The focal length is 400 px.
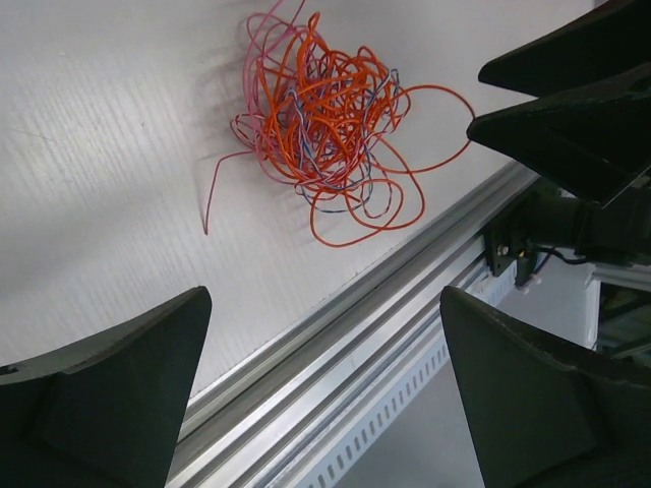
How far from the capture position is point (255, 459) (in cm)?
28.9

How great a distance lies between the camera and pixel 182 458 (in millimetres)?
252

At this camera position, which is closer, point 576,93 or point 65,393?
point 65,393

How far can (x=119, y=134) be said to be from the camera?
0.192m

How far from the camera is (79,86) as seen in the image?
0.179 m

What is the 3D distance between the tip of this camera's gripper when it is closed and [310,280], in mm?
138

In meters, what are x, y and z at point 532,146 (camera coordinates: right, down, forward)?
(0.115, -0.056, 0.204)

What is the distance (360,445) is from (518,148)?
0.952 feet

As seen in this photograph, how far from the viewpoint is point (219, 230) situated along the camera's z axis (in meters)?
0.234

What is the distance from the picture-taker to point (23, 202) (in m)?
0.175

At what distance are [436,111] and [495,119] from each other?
150mm

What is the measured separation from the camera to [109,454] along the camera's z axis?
8.5 cm

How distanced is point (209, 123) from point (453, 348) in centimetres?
16.9

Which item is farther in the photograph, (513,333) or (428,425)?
(428,425)

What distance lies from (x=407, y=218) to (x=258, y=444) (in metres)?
0.214

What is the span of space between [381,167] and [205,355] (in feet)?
0.616

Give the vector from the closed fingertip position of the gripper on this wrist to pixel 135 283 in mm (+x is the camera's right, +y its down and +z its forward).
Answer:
(-91, -2, 61)

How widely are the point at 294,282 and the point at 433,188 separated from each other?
16.8 centimetres

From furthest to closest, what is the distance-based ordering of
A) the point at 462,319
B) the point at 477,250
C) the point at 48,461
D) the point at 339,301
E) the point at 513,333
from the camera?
the point at 477,250 > the point at 339,301 > the point at 462,319 > the point at 513,333 > the point at 48,461

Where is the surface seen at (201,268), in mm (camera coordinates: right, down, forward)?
(-64, 9, 233)

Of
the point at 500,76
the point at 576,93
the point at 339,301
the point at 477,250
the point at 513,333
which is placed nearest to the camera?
the point at 513,333

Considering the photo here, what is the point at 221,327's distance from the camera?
249 mm

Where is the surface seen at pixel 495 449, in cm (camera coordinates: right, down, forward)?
(4.7, 5.0, 10.1)

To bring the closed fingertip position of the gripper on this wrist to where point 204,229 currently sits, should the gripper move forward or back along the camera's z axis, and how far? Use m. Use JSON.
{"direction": "forward", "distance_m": 0.080}

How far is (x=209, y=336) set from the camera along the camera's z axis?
24.5 centimetres

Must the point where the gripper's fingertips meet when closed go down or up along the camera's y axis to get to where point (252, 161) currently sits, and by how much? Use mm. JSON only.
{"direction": "up", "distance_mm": 72}

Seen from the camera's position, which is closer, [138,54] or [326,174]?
[138,54]
